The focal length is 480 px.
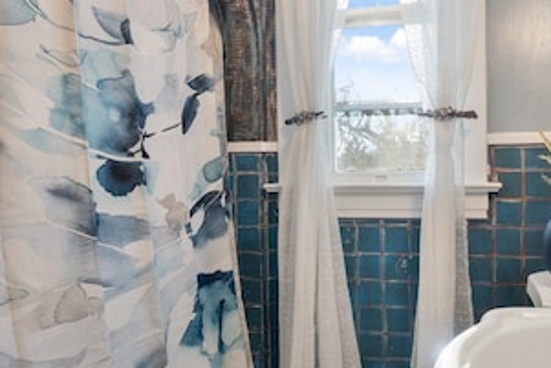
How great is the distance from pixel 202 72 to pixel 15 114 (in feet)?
2.58

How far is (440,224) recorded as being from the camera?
1.63 meters

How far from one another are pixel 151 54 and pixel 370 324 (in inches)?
49.3

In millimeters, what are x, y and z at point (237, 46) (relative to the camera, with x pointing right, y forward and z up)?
(-135, 1959, 546)

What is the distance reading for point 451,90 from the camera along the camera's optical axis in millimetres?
1628

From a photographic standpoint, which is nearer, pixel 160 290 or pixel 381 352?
pixel 160 290

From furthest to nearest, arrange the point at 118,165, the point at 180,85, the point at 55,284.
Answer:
the point at 180,85
the point at 118,165
the point at 55,284

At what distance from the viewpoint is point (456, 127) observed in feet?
5.36

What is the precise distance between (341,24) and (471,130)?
0.63 metres

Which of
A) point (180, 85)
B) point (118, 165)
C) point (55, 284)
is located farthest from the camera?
point (180, 85)

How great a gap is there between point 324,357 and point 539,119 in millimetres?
1192

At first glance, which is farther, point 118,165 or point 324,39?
point 324,39

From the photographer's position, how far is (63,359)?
111cm

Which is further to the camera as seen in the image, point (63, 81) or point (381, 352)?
point (381, 352)

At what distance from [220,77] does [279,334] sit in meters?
1.03

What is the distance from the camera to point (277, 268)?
200 cm

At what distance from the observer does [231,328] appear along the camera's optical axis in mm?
1792

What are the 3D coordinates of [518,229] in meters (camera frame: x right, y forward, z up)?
(0.91, 1.67, -0.17)

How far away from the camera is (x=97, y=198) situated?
4.18ft

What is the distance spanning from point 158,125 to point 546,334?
1178mm

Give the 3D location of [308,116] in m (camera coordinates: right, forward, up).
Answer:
(0.13, 1.78, 0.25)

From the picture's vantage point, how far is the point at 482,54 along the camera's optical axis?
170 cm

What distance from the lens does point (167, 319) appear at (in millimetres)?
1500
